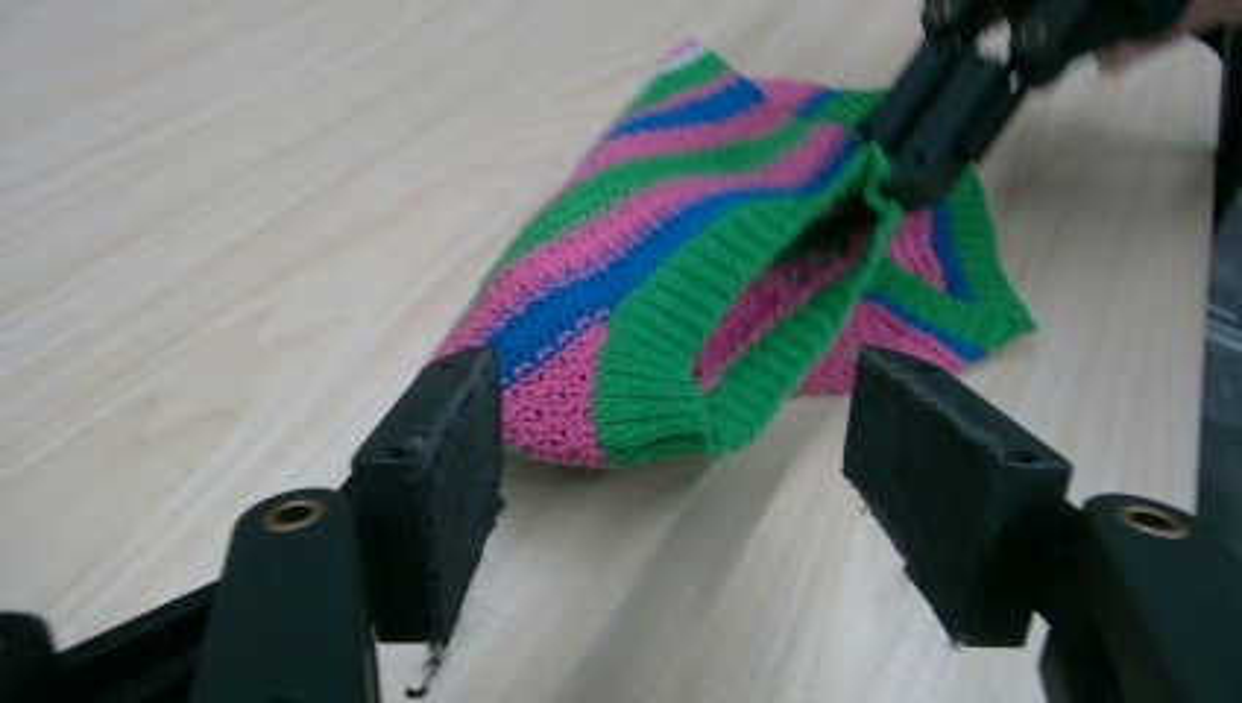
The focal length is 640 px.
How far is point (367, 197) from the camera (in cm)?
22.9
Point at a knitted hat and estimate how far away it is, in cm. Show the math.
Position in the image: (678, 285)
Opposite edges: (442, 343), (880, 184)
Apparent span = √((880 − 442)² + (343 − 184)²) = 466 px
Physical span ≈ 12.4 cm
Depth = focal length × physical span ÷ apparent span = 640 × 12.4 ÷ 466 = 17.0 cm
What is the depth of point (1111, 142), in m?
0.286
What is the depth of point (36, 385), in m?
0.175
